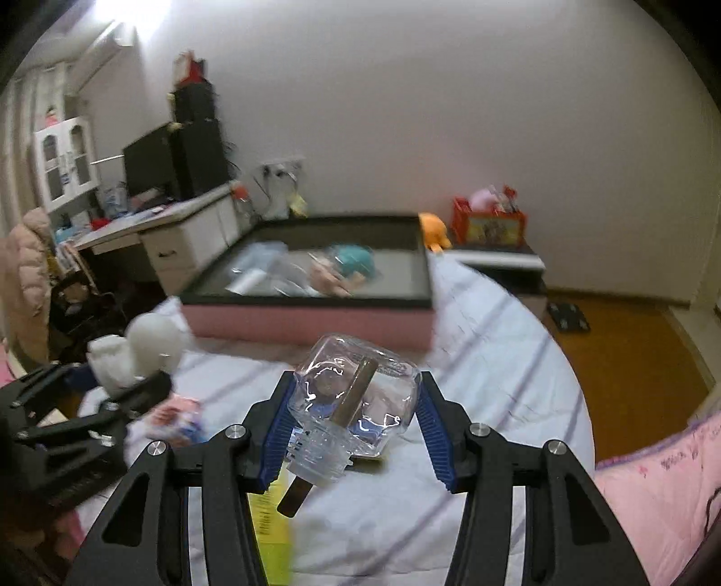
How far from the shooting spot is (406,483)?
0.156 meters

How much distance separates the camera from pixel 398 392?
11.3cm

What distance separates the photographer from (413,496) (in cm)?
14.8

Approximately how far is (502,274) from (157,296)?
235.1cm

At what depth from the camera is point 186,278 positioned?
107.9 cm

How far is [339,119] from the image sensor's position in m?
1.077

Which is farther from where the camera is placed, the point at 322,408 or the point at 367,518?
the point at 367,518

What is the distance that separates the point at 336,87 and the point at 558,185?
1203 mm

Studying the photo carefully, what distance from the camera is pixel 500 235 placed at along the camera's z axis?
1091 millimetres

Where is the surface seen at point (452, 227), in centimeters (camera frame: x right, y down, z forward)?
(48.9, -40.9, 129.1)

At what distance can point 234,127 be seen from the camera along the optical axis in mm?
1126

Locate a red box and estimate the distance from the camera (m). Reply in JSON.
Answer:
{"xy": [489, 221], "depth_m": 1.067}

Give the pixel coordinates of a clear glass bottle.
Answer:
(356, 397)

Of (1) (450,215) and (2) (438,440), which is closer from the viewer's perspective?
(2) (438,440)

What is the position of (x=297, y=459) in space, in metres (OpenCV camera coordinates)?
(-0.022, 0.057, 0.094)

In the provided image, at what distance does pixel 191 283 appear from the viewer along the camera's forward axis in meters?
0.294

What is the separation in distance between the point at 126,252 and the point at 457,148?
257.2 cm

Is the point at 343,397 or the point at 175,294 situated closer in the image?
the point at 343,397

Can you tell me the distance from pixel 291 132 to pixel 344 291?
1.234m
